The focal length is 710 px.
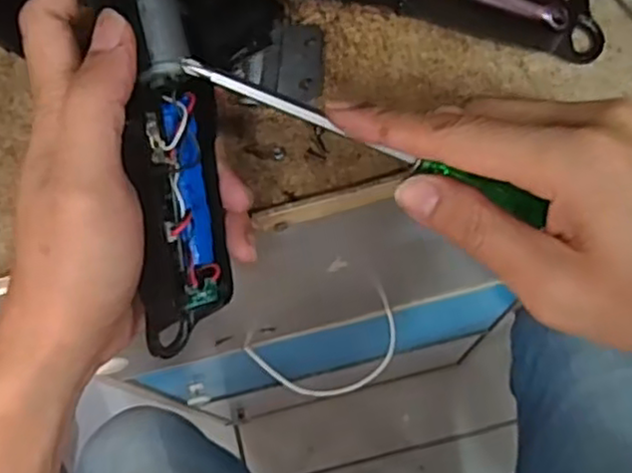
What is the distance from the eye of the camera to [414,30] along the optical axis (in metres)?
0.348

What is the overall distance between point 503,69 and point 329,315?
0.313m

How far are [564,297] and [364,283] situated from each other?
1.180ft

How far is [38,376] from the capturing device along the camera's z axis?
0.260m

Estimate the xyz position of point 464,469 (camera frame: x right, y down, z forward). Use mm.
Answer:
(230, 360, 1140)

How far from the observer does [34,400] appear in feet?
0.862

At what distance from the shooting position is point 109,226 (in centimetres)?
24.6

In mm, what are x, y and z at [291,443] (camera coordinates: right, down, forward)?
(-47, 389, 1369)

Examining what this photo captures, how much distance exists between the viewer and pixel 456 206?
0.265 meters

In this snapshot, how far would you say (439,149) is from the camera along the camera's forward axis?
251 millimetres

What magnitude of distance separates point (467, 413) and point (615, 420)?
54.7 cm

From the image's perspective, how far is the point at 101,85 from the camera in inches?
9.53

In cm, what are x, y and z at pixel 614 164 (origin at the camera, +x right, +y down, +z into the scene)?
(9.5, -2.3, 22.6)

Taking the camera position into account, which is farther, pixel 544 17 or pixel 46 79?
pixel 544 17

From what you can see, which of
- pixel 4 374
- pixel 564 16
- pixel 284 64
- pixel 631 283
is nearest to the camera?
pixel 631 283

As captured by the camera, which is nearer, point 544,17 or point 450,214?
point 450,214

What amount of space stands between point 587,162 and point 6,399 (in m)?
0.218

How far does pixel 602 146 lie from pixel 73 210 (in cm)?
17.5

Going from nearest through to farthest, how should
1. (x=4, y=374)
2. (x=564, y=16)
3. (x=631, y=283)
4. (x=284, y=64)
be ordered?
(x=631, y=283)
(x=4, y=374)
(x=564, y=16)
(x=284, y=64)

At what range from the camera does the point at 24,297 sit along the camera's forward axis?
10.12 inches

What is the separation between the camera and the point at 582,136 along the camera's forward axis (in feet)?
0.748

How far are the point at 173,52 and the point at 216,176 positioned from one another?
2.11 inches

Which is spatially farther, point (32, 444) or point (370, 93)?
point (370, 93)
